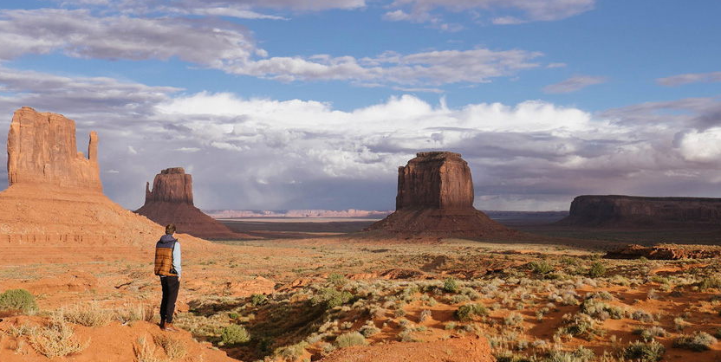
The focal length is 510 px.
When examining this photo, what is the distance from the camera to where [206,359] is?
27.0 ft

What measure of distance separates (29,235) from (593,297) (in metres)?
68.8

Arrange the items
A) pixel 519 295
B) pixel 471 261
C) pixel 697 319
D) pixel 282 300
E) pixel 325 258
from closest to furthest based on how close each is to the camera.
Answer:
1. pixel 697 319
2. pixel 519 295
3. pixel 282 300
4. pixel 471 261
5. pixel 325 258

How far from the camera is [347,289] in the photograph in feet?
90.3

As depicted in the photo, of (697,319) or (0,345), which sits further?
(697,319)

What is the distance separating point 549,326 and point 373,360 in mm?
7912

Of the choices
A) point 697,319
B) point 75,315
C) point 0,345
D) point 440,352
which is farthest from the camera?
point 697,319

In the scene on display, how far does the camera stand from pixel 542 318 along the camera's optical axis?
60.7ft

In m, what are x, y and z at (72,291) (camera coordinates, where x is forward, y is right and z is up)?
(35.40, -19.84, -7.67)

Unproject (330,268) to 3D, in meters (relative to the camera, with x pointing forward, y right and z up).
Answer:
(57.85, -3.36, -10.04)

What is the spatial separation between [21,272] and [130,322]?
50592 millimetres

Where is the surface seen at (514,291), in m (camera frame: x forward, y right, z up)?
(22.92, 7.08, -5.10)

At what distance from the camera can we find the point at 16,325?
8.01 m

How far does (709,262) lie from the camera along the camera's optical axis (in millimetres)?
32413

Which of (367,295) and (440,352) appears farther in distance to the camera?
(367,295)

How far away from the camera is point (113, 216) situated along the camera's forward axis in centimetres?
7906

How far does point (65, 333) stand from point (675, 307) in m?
20.1

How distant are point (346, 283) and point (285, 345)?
13.1 m

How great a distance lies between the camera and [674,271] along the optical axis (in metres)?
29.3

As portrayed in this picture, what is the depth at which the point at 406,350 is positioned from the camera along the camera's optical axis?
14.2m

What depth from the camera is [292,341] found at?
1862 centimetres

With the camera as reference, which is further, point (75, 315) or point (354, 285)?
point (354, 285)

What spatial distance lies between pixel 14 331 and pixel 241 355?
38.1 ft
